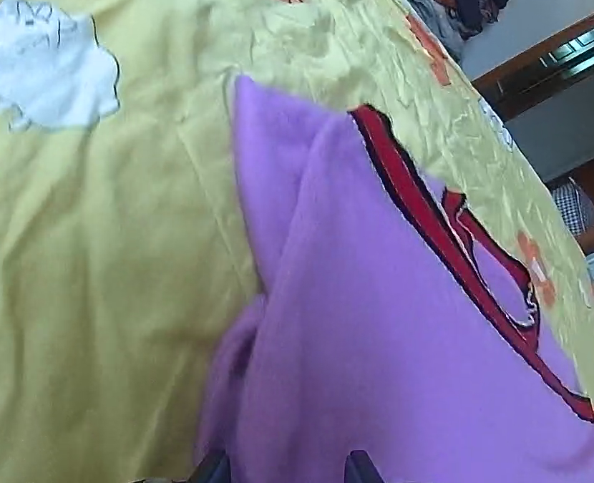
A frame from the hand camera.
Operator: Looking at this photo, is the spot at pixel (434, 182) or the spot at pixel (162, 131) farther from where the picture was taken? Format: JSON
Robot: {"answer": "spot at pixel (434, 182)"}
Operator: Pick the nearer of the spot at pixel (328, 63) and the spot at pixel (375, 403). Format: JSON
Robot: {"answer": "spot at pixel (375, 403)"}
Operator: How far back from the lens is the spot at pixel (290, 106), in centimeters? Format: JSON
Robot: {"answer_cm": 28.2}
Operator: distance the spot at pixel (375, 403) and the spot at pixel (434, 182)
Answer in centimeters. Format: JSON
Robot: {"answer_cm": 22.6}
